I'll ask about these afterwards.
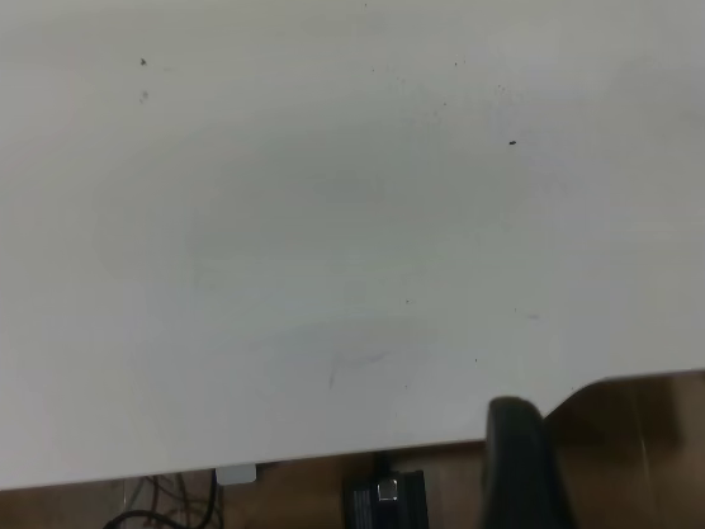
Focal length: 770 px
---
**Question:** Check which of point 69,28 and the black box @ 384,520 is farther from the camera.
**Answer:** the black box @ 384,520

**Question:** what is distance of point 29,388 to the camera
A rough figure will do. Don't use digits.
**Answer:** forty-one centimetres

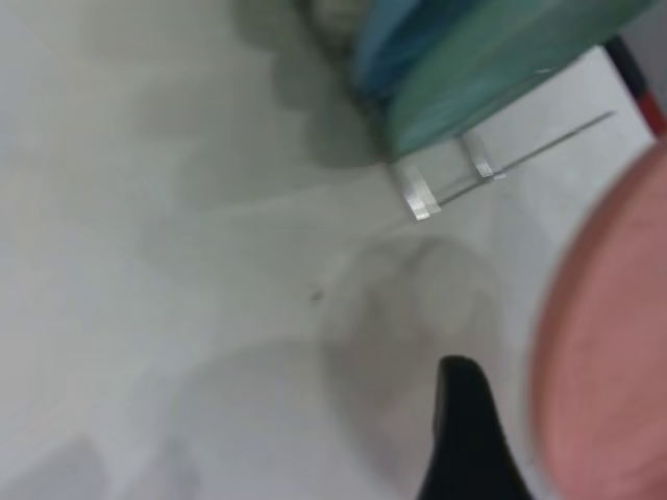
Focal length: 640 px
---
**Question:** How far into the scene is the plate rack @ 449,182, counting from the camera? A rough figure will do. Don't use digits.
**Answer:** forty-one centimetres

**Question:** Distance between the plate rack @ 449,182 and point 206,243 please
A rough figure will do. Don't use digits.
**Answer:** eighteen centimetres

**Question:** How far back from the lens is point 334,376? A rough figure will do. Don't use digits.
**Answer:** thirty-one centimetres

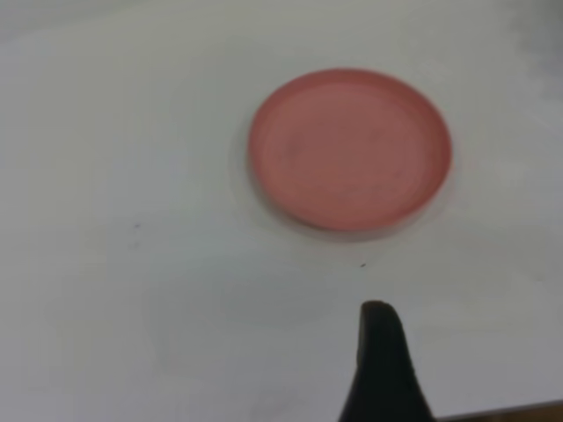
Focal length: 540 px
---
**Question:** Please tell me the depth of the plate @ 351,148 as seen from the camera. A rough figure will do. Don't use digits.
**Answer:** fifty-five centimetres

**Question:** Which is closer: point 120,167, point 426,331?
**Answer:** point 426,331

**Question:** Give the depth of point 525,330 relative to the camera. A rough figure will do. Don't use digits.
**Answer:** forty-six centimetres

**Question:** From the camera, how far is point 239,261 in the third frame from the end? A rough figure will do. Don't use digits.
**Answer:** forty-two centimetres

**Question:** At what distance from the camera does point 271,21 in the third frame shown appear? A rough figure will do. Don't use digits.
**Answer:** sixty-four centimetres

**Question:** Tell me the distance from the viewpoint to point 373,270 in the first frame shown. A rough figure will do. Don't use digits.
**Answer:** forty-two centimetres

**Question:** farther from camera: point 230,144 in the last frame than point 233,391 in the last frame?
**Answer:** yes

